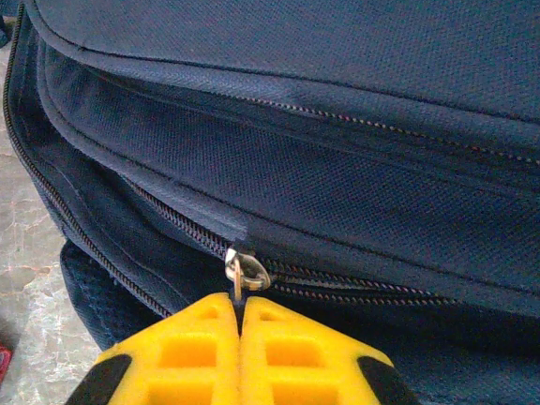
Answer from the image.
If the gripper slid straight sideways into the zipper teeth at (51,192), which side of the zipper teeth at (51,192), as the camera sees it, would take the hit, right or left? Format: JSON
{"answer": "right"}

If this photo were rotated 180 degrees, would the zipper teeth at (51,192) end up right of centre? Format: JSON
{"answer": "yes"}

